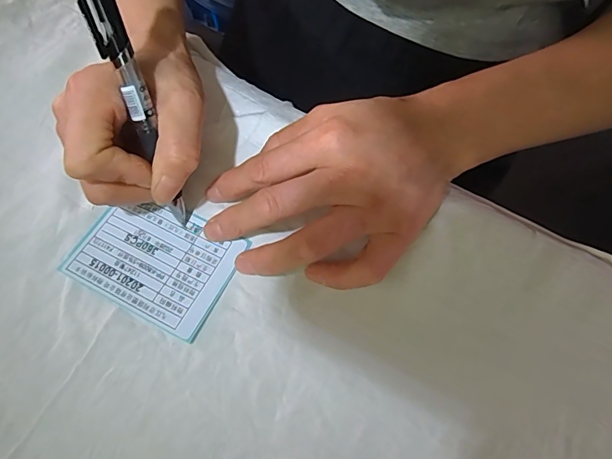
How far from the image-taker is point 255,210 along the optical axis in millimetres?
212

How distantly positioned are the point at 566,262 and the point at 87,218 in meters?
0.263

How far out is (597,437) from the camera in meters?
0.206

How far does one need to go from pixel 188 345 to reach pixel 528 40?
1.047ft

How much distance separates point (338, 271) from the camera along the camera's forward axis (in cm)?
21.8

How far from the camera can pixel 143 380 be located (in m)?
0.210

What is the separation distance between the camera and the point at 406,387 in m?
0.214

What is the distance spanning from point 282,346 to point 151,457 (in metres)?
0.075

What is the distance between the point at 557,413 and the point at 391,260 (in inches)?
3.94

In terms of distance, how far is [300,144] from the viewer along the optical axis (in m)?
0.216

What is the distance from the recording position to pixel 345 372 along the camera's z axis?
8.45 inches

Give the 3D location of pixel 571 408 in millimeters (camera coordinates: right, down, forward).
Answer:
(120, 81, 210)

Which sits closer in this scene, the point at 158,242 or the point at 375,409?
the point at 375,409

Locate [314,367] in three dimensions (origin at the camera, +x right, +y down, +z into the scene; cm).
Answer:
(0.4, 6.6, 21.6)

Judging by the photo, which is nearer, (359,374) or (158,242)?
(359,374)

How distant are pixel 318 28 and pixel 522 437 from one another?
1.059 feet

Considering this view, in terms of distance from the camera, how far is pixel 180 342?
0.217 m

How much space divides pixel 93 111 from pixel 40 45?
16.4 centimetres

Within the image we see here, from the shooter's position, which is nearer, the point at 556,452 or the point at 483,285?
the point at 556,452

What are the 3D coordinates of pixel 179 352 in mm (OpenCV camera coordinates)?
(-62, 60, 215)

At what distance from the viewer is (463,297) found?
0.753 ft
